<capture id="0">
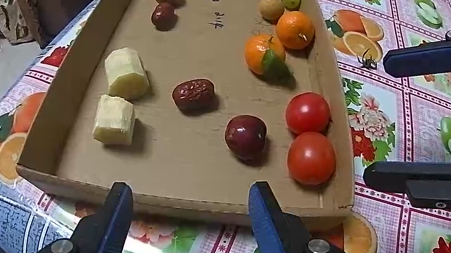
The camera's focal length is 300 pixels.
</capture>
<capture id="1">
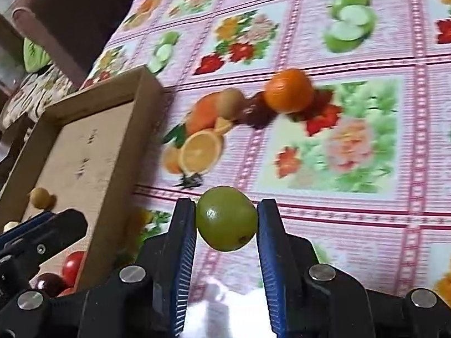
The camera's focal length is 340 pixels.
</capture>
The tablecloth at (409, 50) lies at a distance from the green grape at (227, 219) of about 20.2cm.
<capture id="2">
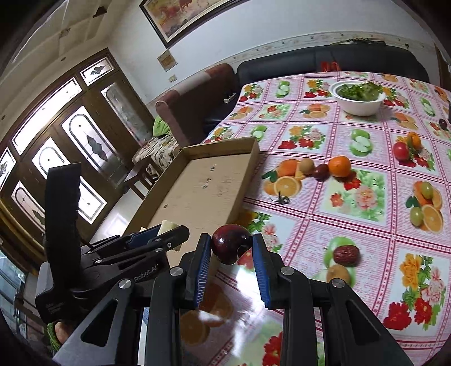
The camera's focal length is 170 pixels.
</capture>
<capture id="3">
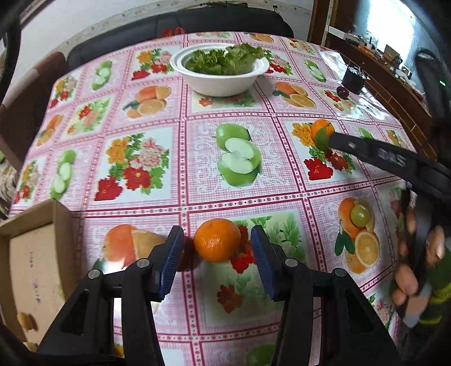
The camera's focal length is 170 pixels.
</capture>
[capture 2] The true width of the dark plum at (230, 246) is 2.9cm.
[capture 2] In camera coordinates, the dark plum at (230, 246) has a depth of 11.6cm.
